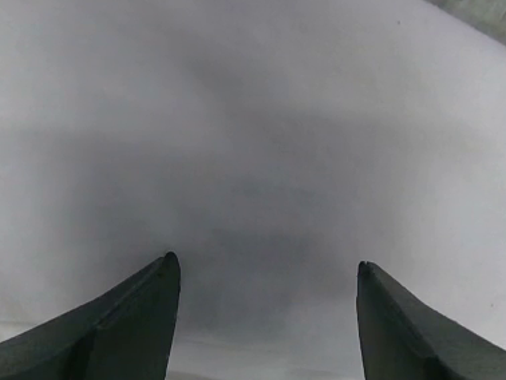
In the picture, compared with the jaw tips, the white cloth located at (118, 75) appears higher.
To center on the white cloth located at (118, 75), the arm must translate left.
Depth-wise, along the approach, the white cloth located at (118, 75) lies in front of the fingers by 3.0 cm.
